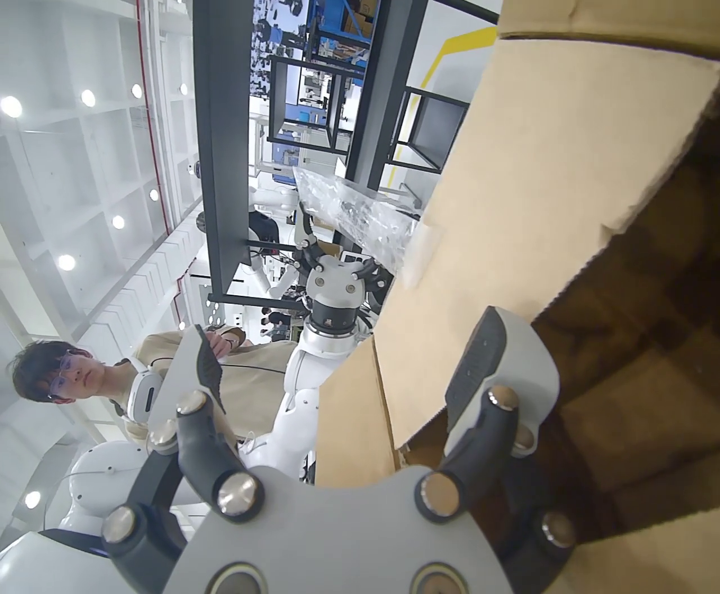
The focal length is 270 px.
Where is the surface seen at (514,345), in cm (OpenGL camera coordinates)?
(4.7, -1.4, -7.8)

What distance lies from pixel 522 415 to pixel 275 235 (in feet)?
5.084

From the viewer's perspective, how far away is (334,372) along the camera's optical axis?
0.331 m

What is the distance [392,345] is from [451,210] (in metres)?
0.122

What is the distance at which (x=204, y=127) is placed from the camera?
0.486 metres

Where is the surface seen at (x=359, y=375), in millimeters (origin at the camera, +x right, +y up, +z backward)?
(5, -83, -283)

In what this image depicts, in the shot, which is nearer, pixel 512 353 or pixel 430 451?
pixel 512 353

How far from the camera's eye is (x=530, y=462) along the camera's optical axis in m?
0.075

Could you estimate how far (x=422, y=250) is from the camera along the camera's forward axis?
7.23 inches

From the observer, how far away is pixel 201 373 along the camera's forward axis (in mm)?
92

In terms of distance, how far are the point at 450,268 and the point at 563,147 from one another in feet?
0.263

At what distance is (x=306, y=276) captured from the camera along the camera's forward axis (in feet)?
1.086

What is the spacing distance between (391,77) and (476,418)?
60.0 cm

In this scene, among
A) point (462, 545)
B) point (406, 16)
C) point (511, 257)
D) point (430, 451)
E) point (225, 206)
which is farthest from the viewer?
point (225, 206)

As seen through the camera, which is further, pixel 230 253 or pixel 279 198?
pixel 279 198

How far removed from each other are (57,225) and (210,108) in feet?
15.358

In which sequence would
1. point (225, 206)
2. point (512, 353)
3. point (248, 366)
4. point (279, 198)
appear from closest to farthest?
point (512, 353) < point (225, 206) < point (248, 366) < point (279, 198)

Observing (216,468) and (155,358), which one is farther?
(155,358)

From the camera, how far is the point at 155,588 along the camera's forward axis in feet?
0.169

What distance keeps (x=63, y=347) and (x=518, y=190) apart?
1157mm

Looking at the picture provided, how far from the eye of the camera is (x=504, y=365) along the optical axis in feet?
0.246

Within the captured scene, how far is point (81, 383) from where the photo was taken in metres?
0.763

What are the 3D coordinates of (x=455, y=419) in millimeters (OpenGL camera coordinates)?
(29, -36, -79)
